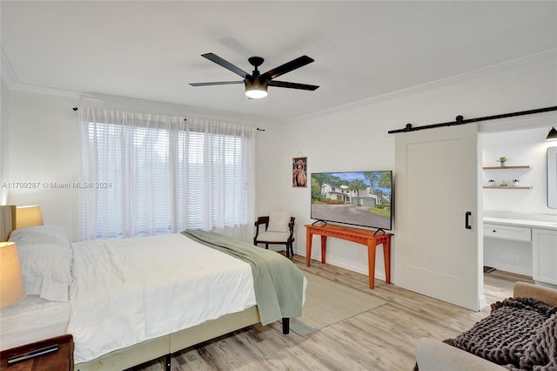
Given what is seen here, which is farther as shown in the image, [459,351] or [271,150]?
[271,150]

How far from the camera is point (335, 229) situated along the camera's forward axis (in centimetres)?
443

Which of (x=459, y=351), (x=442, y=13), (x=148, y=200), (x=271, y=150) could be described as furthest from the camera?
(x=271, y=150)

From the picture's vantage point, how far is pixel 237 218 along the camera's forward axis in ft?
17.1

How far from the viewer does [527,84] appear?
114 inches

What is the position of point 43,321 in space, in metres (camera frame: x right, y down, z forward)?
(-1.37, 0.79, 1.66)

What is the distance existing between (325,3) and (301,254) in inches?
176

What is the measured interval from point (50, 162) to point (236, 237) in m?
2.94

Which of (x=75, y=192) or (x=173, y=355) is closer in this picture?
(x=173, y=355)

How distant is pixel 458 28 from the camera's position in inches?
89.0

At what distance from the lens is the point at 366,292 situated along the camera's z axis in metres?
3.72

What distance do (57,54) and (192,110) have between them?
2.19 meters

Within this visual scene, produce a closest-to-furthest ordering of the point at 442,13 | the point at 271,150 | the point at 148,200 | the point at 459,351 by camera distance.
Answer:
the point at 459,351 → the point at 442,13 → the point at 148,200 → the point at 271,150

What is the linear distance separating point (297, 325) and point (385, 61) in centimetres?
282

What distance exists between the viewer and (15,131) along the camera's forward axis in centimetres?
356

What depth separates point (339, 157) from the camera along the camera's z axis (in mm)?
4816

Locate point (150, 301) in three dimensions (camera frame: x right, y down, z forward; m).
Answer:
(-0.91, 0.82, 2.01)

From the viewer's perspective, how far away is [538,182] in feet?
14.0

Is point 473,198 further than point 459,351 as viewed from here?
Yes

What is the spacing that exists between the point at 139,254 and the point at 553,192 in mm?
5529

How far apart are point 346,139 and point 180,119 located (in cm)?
273

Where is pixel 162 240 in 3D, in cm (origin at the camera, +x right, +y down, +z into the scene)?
(-143, 68, 351)

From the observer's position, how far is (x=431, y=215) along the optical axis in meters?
3.57
